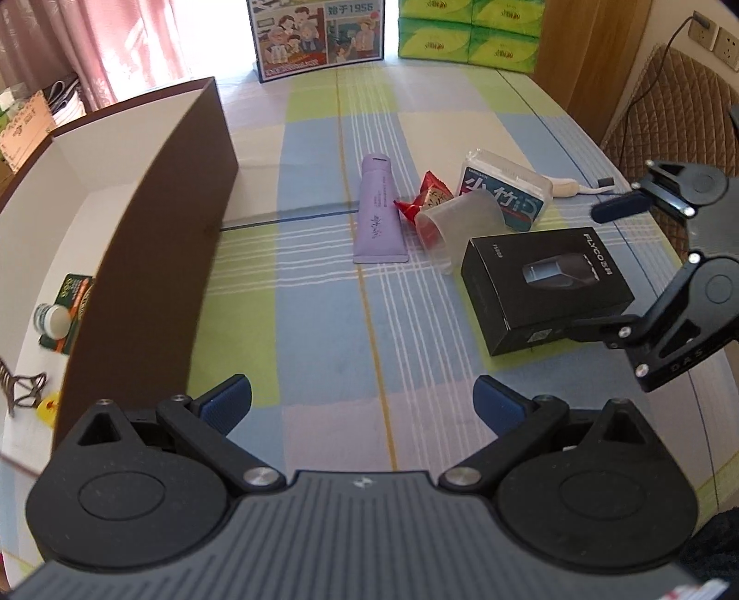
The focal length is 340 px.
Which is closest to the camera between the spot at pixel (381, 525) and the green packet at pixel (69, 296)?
When the spot at pixel (381, 525) and the green packet at pixel (69, 296) are compared by distance to the camera, the closer is the spot at pixel (381, 525).
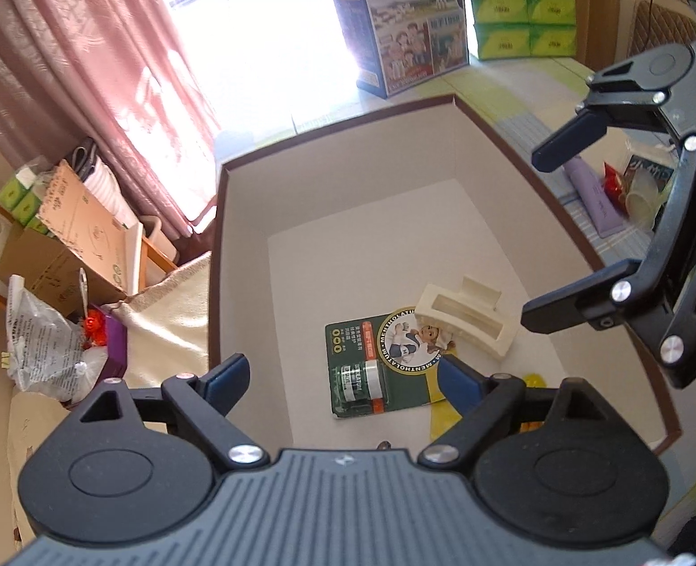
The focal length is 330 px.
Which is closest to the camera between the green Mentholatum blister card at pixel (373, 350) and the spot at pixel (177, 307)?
When the green Mentholatum blister card at pixel (373, 350) and the spot at pixel (177, 307) are compared by distance to the camera, the closer is the green Mentholatum blister card at pixel (373, 350).
